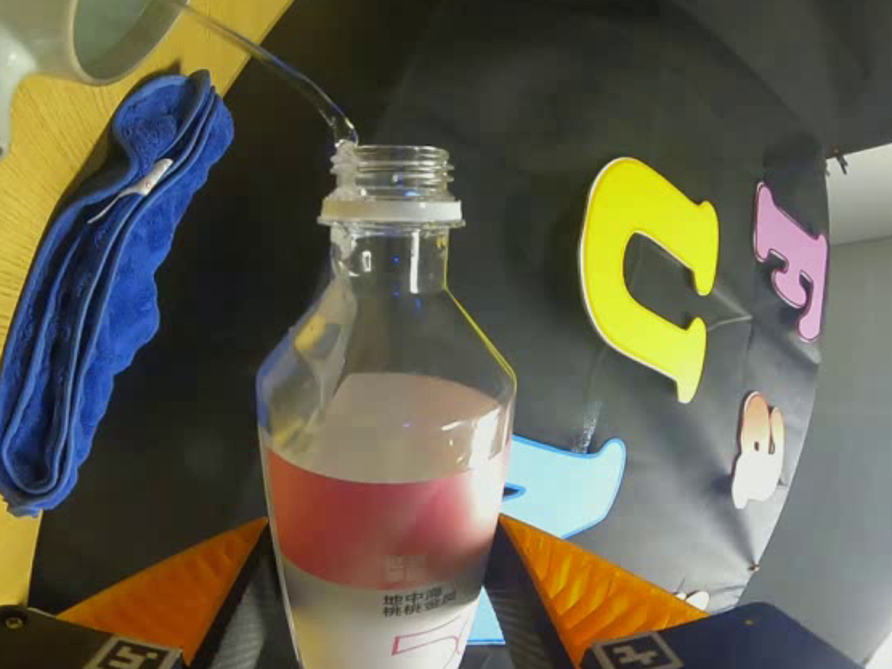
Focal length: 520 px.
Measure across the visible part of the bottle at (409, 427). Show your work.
Real span ≈ 5.2 cm
Opposite edges: (258, 412), (509, 438)
Span in the image = √((509 − 258)² + (438 − 412)²) = 252 px
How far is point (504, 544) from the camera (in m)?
0.12
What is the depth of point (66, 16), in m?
0.03
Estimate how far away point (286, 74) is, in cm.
52.0
